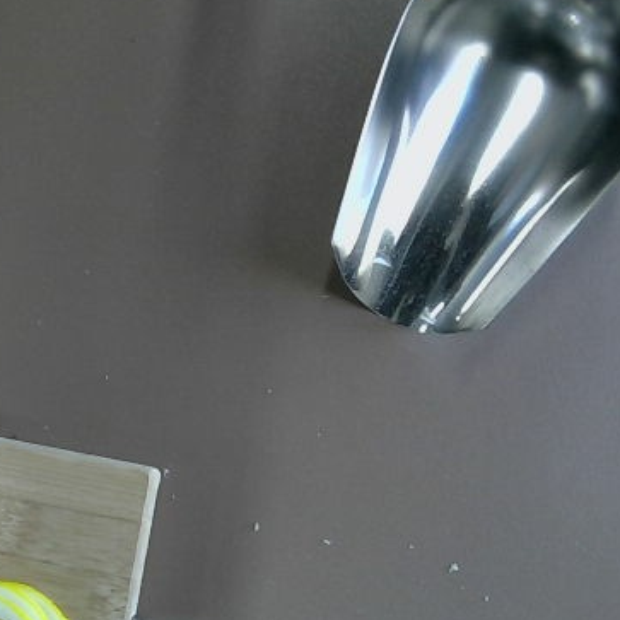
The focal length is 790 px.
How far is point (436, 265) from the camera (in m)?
0.300
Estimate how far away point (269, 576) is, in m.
0.321
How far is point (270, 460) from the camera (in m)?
0.321
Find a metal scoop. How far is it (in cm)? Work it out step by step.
Position in the image: (523, 84)
Edges: (373, 99), (612, 179)
Size in the image = sqrt((612 - 373)^2 + (179 - 99)^2) = 252 px
True size: about 9.0 cm
Distance from the camera = focal length * true size / size in the image = 790 * 9.0 / 252 = 28.2 cm
